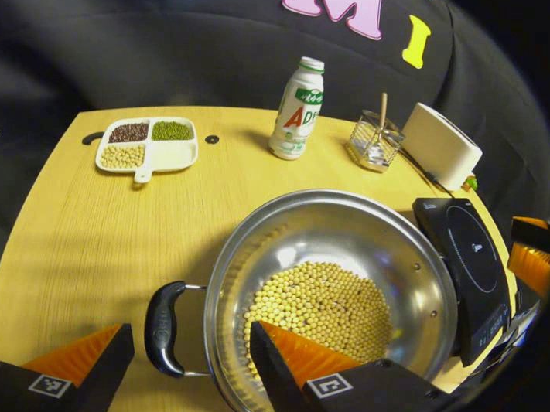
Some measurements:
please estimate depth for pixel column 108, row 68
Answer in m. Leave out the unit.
0.362
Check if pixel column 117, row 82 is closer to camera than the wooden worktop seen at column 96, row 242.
Nope
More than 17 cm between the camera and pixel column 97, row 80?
Yep
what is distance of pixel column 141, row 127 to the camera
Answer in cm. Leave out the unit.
36.3
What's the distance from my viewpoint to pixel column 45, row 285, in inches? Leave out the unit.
6.3
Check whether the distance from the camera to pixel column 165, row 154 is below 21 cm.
Nope
